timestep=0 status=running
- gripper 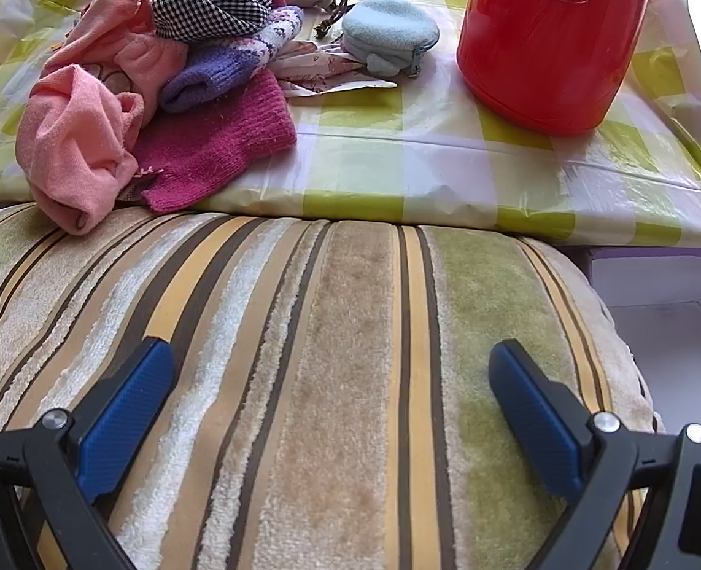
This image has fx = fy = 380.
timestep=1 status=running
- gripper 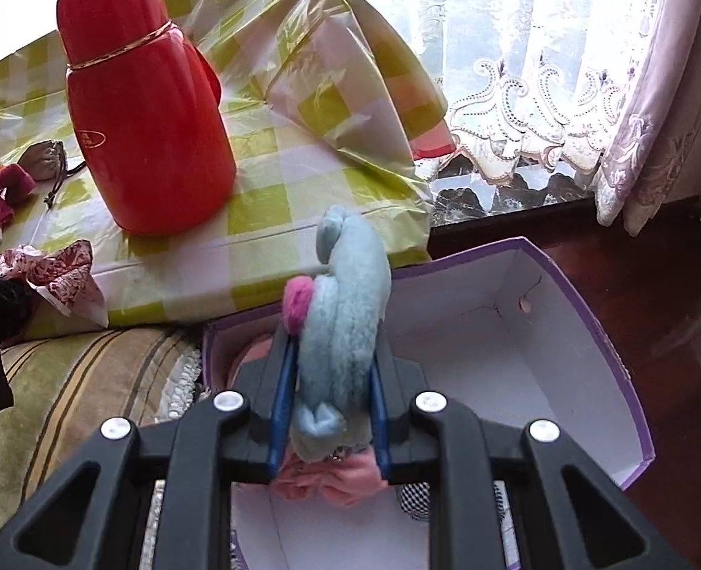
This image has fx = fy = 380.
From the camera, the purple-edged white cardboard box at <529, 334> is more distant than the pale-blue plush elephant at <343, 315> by 25.8 cm.
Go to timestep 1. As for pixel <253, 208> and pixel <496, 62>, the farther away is pixel <496, 62>.
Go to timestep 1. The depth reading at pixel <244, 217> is 31.9 cm.
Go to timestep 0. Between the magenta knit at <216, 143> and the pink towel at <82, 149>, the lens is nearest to the pink towel.
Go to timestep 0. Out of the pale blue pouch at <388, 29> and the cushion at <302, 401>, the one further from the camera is the pale blue pouch.
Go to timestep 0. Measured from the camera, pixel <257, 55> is 20.2 cm away.
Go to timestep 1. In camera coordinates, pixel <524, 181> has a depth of 113.0 cm.
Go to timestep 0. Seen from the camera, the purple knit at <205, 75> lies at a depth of 18.2 cm.
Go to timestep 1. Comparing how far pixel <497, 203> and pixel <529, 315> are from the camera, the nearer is pixel <529, 315>.
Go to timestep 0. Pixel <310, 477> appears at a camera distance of 8.5 cm.
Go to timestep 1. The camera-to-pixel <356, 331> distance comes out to 10.2 cm.
